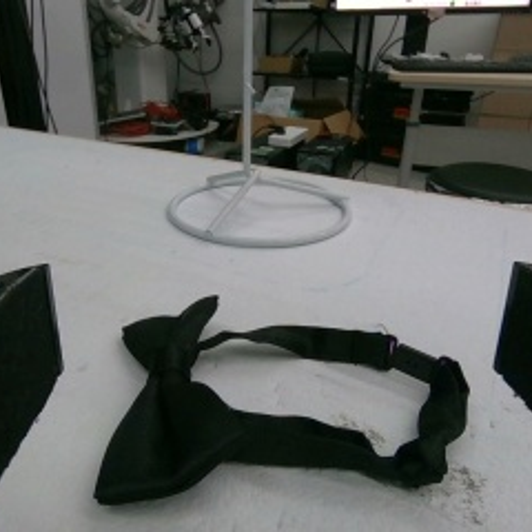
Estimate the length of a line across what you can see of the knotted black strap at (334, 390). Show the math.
Real size ≈ 12.1 cm
Opposite edges: (135, 402), (464, 383)
Apparent size = sqrt((464 - 135)^2 + (402 - 383)^2) = 330 px
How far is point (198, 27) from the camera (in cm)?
282.8
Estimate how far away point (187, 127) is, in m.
3.071
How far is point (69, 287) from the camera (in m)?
0.265
